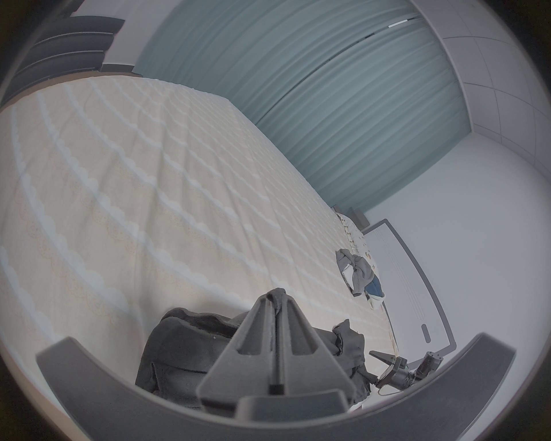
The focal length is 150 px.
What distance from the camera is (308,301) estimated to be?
1.092 feet

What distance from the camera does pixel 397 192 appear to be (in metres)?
1.615

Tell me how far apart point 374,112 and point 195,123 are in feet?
5.491

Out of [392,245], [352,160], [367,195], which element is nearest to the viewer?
[392,245]

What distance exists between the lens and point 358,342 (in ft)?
1.210

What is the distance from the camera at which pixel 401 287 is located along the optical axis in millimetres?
1015

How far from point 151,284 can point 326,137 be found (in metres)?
1.666

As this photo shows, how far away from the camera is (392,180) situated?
154.6 centimetres

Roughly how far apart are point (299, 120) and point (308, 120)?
8.5 centimetres

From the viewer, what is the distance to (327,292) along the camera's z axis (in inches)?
17.07

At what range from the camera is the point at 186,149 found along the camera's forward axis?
0.954 ft

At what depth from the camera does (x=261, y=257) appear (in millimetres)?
297

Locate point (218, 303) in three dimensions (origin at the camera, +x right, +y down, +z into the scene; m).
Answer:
(-0.077, 0.113, 0.180)

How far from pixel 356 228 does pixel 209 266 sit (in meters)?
1.559

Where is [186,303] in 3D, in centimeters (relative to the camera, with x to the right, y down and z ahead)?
(-10.6, 10.0, 15.0)

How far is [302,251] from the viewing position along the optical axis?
0.452m

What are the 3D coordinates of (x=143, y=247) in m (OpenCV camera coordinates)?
(-0.159, 0.032, 0.142)

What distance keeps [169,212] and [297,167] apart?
5.008ft

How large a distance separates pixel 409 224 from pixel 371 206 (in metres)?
0.598

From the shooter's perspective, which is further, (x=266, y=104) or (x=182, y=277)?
(x=266, y=104)

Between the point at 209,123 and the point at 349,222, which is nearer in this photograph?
the point at 209,123

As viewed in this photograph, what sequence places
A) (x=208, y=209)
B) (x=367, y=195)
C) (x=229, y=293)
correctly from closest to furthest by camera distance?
(x=229, y=293) → (x=208, y=209) → (x=367, y=195)

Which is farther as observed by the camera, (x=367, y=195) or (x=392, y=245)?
(x=367, y=195)
